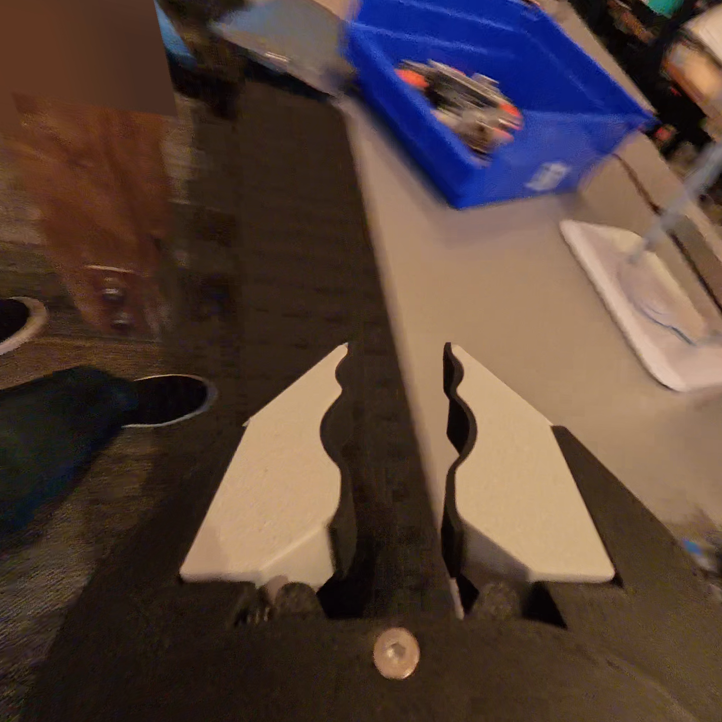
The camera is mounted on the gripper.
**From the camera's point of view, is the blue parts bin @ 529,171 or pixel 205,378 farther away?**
Pixel 205,378.

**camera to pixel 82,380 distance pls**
0.724 metres.

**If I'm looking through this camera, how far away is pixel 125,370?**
0.943 metres.

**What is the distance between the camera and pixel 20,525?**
0.520 metres.

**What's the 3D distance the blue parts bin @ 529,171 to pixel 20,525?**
0.723 metres.

